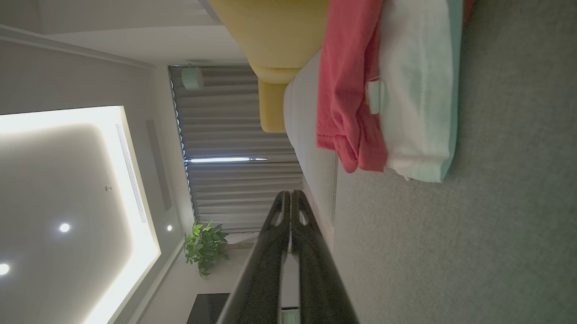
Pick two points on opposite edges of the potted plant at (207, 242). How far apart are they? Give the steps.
Physical size ≈ 70.0 cm
Edges: (186, 261), (221, 231)
Apparent size = sqrt((221 - 186)^2 + (261 - 231)^2) = 46 px
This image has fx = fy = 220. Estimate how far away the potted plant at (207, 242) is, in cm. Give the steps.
Distance from the camera = focal length * physical size / apparent size = 220 * 70.0 / 46 = 334.8 cm
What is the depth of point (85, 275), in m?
2.165
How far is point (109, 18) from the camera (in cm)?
147.3
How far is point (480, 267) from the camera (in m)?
0.122
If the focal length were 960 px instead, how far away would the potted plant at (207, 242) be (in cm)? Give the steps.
Distance from the camera = focal length * physical size / apparent size = 960 * 70.0 / 46 = 1460.9 cm
